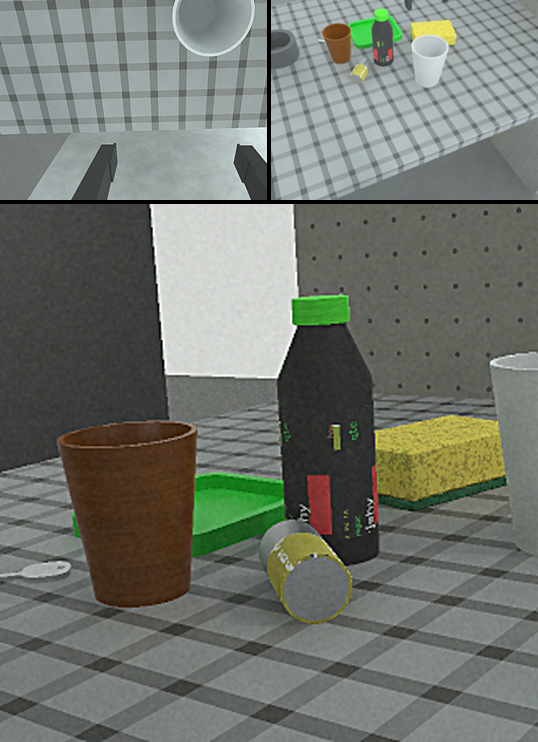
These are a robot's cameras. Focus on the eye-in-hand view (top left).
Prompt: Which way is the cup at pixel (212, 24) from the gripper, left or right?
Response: Right

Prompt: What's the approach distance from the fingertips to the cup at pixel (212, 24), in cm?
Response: 23.5 cm

